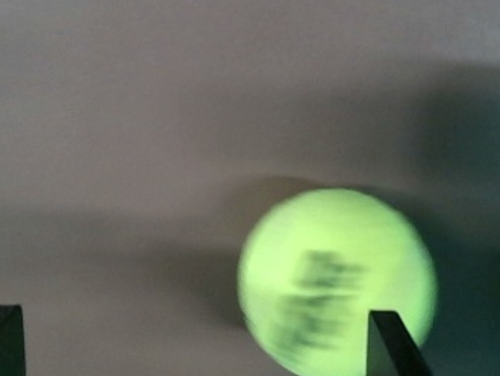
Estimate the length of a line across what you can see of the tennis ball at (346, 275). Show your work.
Actual size: about 7.2 cm
Edge pixels: (255, 338), (415, 228)
Apparent size = sqrt((415 - 255)^2 + (338 - 228)^2) = 194 px
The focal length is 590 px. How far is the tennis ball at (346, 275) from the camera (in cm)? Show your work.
Distance = focal length * actual size / apparent size = 590 * 7.2 / 194 = 21.9 cm
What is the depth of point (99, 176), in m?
0.241
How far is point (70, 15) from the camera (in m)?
0.232
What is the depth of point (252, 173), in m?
0.245
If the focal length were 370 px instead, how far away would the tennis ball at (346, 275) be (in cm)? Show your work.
Distance = focal length * actual size / apparent size = 370 * 7.2 / 194 = 13.7 cm
